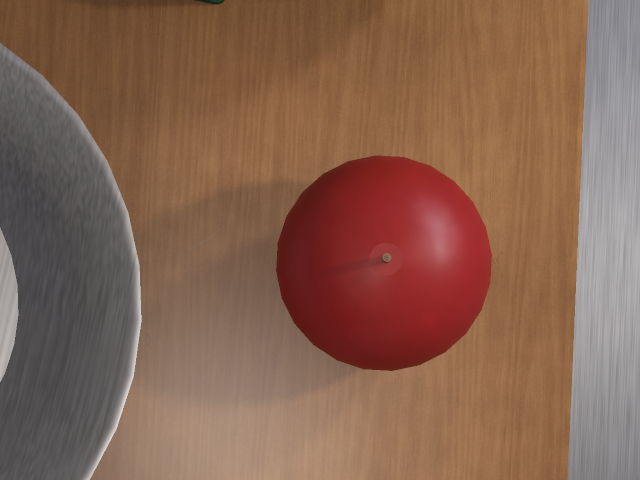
Input: Using depth, how far is the point at 170,410 from the point at 254,130, in m?
Output: 0.097 m
Input: Using depth, how far is the point at 433,64 from the point at 484,81, in m?
Output: 0.018 m
Input: Using depth, how far is the point at 106,243 from the point at 11,263, in m?
Output: 0.038 m
Input: Checking: how far is the point at 170,410 from my camera right now, in m?
Output: 0.526 m
Input: How far from the camera would you say the point at 106,243 is, in m?
Output: 0.509 m
